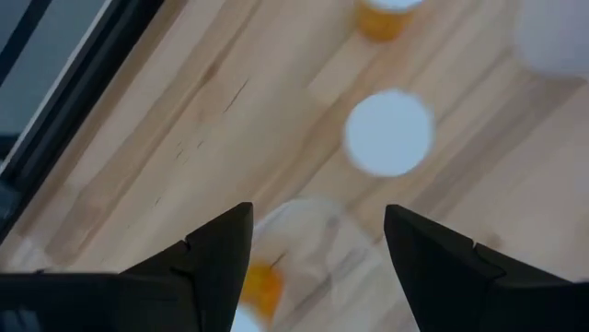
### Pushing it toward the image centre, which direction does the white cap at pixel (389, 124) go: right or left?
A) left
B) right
A

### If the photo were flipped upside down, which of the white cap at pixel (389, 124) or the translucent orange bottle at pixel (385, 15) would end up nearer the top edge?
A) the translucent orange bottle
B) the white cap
B

